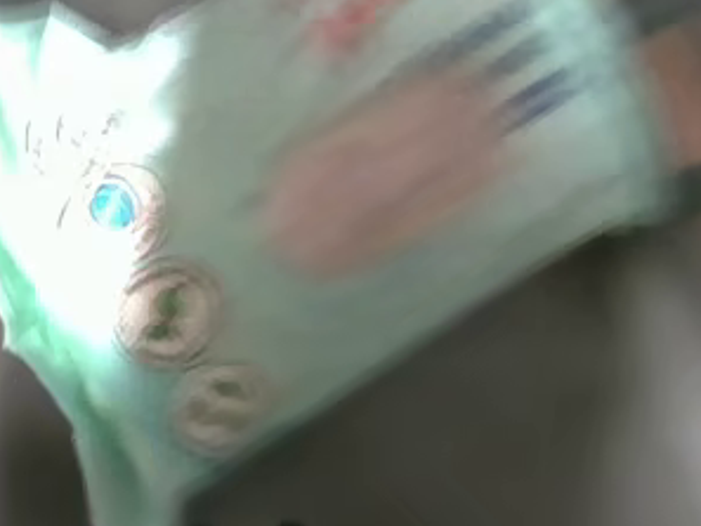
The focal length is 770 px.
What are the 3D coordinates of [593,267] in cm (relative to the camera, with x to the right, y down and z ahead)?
(4.8, 0.1, 16.3)

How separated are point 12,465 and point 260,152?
61 mm

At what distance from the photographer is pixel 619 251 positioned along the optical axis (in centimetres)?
16.6

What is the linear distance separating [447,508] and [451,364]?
26 millimetres

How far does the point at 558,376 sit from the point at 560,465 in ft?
0.056

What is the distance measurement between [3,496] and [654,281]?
0.435 ft

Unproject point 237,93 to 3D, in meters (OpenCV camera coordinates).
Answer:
(-0.017, -0.025, 0.113)

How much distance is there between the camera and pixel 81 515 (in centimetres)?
11.3

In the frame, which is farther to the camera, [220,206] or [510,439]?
[510,439]

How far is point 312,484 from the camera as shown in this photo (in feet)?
0.432

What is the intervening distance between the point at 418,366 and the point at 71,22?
0.274 ft

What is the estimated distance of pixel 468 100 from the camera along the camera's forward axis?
12.4cm

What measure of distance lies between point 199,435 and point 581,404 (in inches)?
3.15

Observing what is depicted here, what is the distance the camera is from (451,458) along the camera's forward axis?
0.143 m

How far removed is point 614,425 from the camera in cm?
16.0

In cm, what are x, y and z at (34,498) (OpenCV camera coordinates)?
(-4.9, 3.6, 11.0)

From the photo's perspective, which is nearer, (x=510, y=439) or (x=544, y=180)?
(x=544, y=180)

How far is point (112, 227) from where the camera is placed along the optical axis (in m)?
0.107

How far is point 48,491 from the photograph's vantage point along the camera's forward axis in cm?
11.1

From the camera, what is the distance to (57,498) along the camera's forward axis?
11.2 cm
